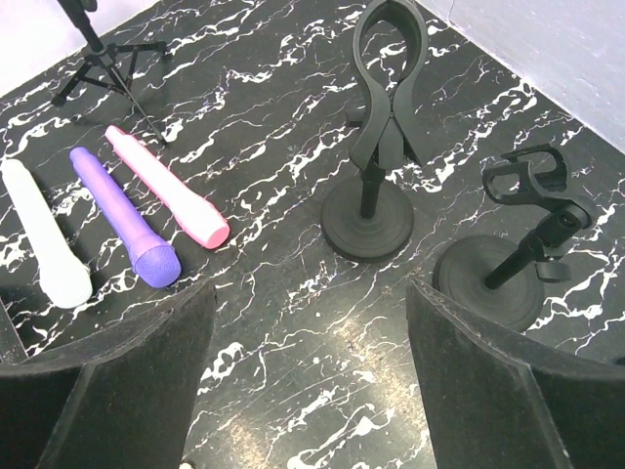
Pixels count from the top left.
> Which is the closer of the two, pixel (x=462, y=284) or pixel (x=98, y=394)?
Pixel (x=98, y=394).
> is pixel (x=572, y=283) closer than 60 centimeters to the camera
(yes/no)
Yes.
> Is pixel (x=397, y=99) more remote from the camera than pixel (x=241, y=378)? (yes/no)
No.
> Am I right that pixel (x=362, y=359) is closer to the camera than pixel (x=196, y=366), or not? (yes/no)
No.
